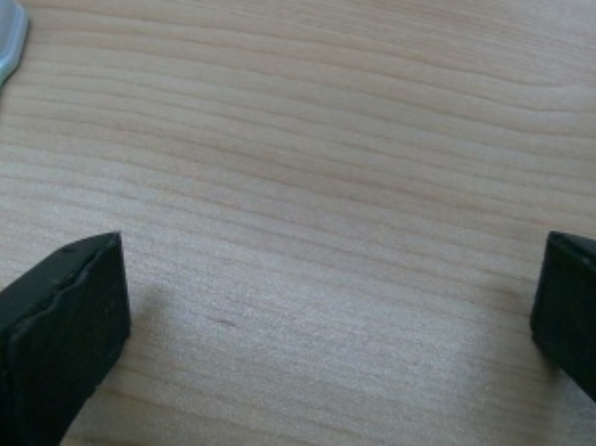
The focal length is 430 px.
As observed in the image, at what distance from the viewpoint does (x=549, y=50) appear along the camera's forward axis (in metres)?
0.138

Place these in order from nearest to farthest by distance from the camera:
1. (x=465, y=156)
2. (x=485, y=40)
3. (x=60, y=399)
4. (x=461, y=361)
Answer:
(x=60, y=399) → (x=461, y=361) → (x=465, y=156) → (x=485, y=40)

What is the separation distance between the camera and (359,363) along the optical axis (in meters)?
0.094

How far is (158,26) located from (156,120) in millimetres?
40

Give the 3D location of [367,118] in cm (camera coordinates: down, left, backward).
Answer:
(-3.0, -2.0, -12.5)

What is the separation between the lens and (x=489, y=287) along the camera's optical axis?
10.2 centimetres

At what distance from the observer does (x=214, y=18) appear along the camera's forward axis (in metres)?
0.144

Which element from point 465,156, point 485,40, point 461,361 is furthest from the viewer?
point 485,40

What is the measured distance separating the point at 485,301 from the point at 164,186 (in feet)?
0.276

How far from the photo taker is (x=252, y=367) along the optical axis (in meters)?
0.093

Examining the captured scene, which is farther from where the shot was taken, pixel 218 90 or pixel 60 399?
pixel 218 90

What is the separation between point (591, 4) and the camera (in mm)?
148

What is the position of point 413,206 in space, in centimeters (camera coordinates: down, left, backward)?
(-0.4, -3.0, -11.1)

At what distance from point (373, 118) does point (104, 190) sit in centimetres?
7.7

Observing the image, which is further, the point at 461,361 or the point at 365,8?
the point at 365,8

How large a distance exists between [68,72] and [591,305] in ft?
0.482

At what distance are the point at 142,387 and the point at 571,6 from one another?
0.576 ft

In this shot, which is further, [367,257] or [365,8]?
[365,8]

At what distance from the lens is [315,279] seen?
10.2 cm

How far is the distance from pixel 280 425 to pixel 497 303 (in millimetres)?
56

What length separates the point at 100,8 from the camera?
146mm

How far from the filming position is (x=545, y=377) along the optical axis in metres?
0.093

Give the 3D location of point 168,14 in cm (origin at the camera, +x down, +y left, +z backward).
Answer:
(-7.0, 4.4, -14.5)
